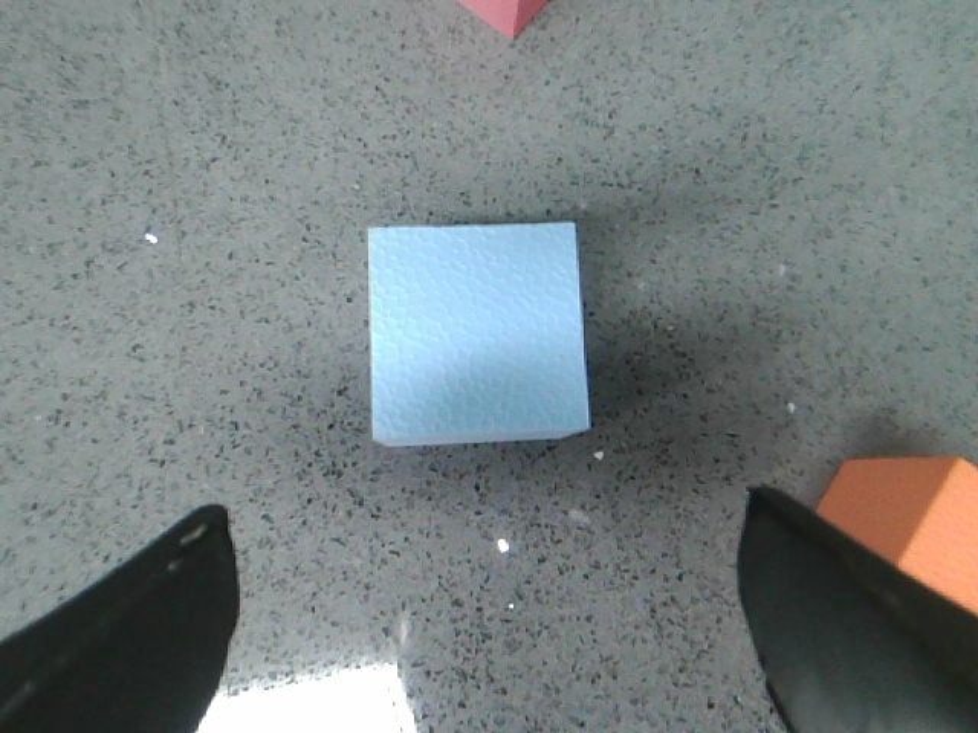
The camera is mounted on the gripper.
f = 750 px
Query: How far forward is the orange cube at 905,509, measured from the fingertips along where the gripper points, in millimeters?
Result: 87 millimeters forward.
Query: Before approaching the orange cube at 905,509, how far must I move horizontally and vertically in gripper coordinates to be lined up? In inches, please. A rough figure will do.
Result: Go 5 inches to the right and 2 inches down.
